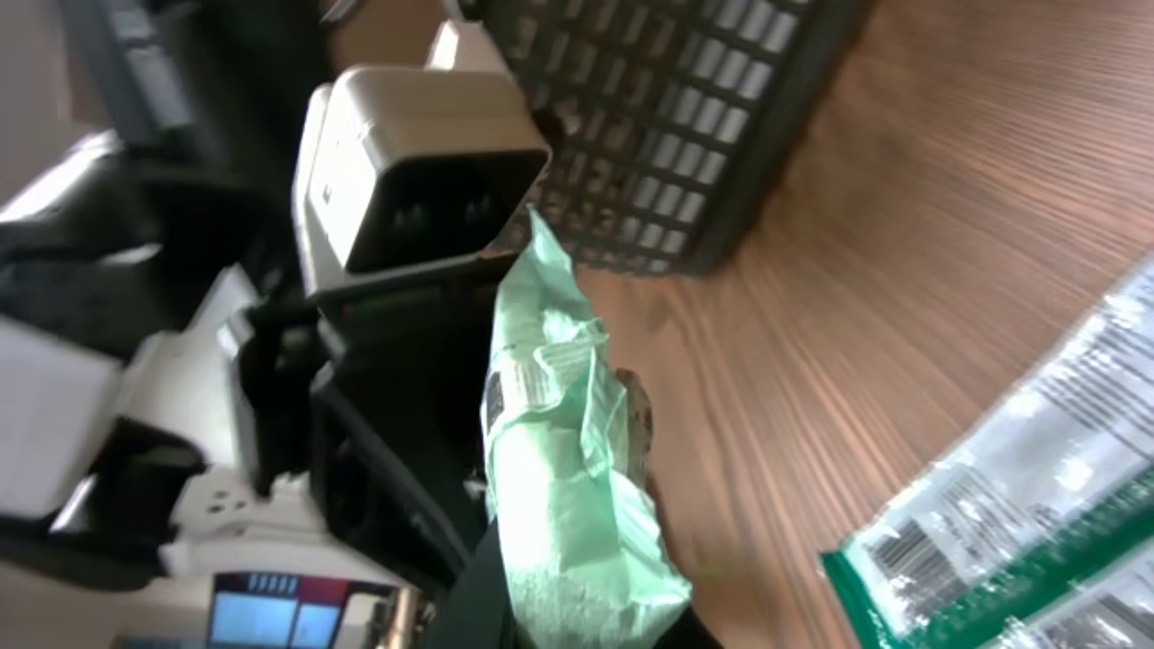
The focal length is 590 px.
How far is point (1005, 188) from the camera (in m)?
0.288
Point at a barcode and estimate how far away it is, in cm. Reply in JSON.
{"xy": [927, 585], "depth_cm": 25.8}
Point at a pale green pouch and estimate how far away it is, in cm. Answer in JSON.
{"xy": [599, 588], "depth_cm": 6.5}
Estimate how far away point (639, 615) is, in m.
0.064
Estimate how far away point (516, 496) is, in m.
0.074
